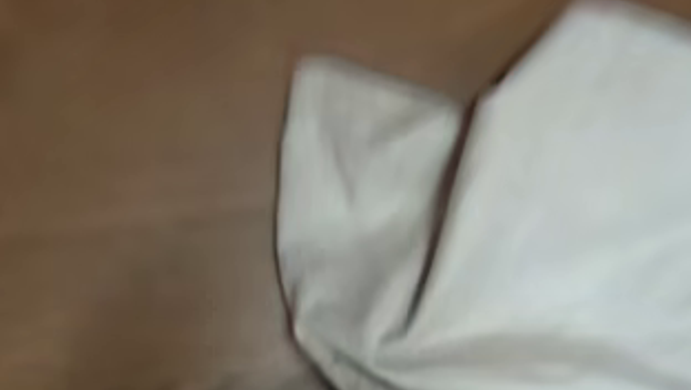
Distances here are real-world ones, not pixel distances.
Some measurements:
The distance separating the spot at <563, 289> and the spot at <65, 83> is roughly 30.9 centimeters.
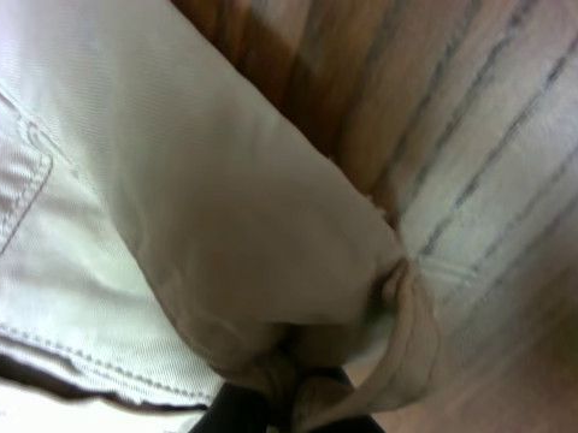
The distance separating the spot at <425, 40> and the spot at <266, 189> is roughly 4.1 centimeters.
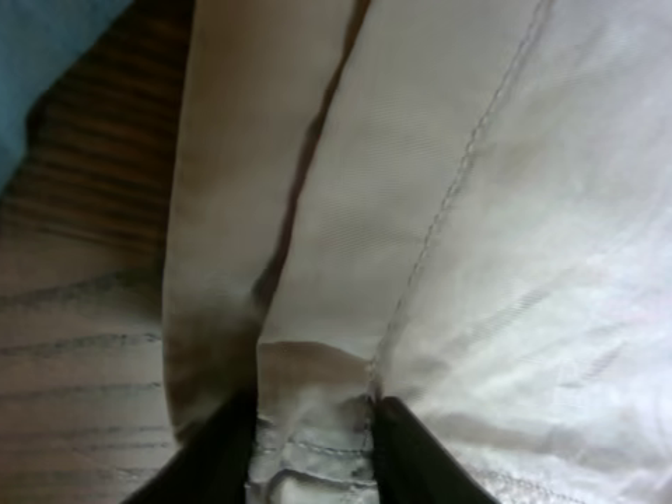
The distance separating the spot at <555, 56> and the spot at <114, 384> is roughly 10.7 centimeters.
